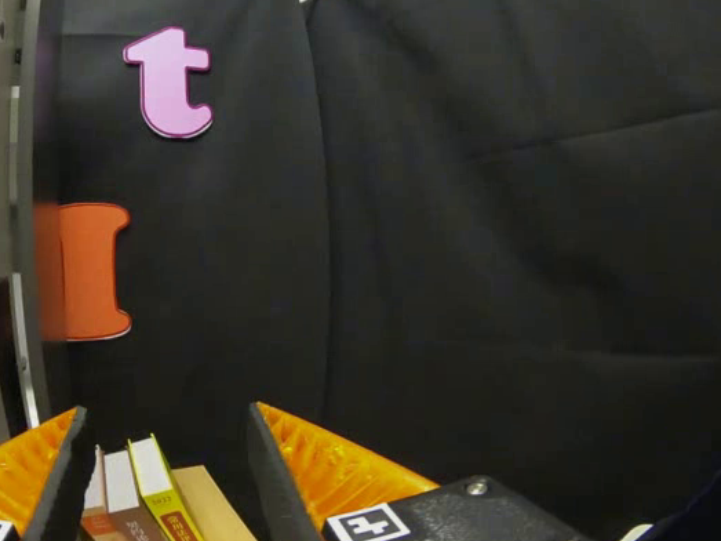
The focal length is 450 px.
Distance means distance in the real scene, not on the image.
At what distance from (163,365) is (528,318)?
0.706 metres

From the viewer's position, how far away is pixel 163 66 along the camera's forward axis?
2.536 feet

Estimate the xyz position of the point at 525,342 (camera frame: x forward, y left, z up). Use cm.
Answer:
(71.1, -29.3, -14.0)

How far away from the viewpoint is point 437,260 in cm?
83.3

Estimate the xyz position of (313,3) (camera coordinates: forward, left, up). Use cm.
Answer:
(100.9, 5.5, 80.8)

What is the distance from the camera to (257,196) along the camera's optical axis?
0.909 metres

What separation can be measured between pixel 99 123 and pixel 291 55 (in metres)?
0.503

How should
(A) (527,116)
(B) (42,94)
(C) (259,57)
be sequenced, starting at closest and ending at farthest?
1. (B) (42,94)
2. (A) (527,116)
3. (C) (259,57)

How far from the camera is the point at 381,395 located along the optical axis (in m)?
0.918

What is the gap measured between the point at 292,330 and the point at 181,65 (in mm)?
709

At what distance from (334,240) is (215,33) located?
24.16 inches

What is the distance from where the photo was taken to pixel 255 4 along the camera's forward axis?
0.904m

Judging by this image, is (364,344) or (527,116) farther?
(364,344)

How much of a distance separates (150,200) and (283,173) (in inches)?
11.83

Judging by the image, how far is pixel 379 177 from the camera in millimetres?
924

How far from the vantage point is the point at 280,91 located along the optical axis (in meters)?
0.929

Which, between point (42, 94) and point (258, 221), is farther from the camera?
point (258, 221)

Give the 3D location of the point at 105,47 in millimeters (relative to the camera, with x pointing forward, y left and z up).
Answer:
(696, 497, 537)

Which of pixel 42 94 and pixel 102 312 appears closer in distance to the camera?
pixel 42 94

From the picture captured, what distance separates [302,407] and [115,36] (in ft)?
3.444

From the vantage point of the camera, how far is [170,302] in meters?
0.829

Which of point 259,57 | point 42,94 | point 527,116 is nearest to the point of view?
point 42,94

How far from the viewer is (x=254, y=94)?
0.897 meters
